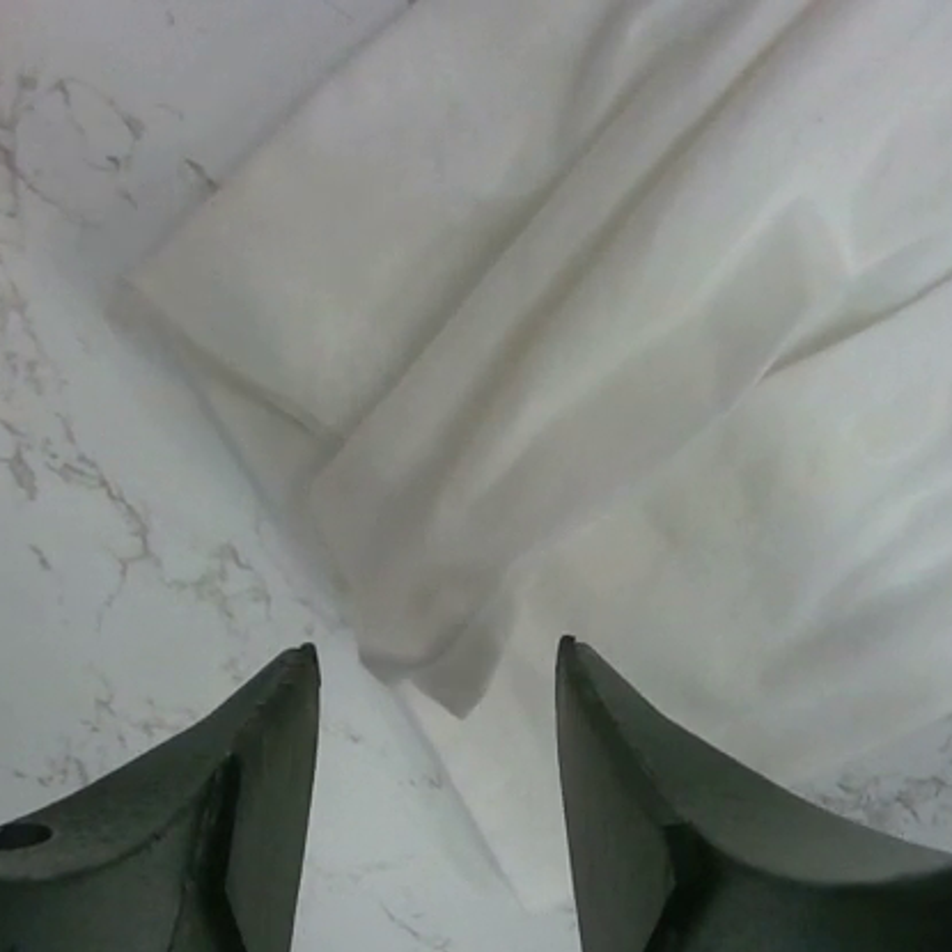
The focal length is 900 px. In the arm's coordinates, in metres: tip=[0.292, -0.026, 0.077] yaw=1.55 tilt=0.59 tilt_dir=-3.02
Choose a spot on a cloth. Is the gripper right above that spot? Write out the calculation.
Cloth: pixel (510, 276)
Spot straight below the gripper: (463, 552)
Offset right in the picture ≈ 0.011 m
Offset up in the picture ≈ 0.062 m
Picture right, in the arm's axes = (cos(yaw), sin(yaw)) = (cos(1.55), sin(1.55)) = (0.021, 1.000)
Picture up, in the arm's axes = (-sin(yaw), cos(yaw)) = (-1.000, 0.021)
Move = offset right × picture right + offset up × picture up = 0.011 × (0.021, 1.000) + 0.062 × (-1.000, 0.021) = (-0.062, 0.012) m
New position = tip + move = (0.292, -0.026) + (-0.062, 0.012) = (0.230, -0.014) m
Distance to move = √((-0.062)² + 0.012²) = 0.063 m
Lined up (within 0.02 m)? 0.063 ≥ 0.02, so no
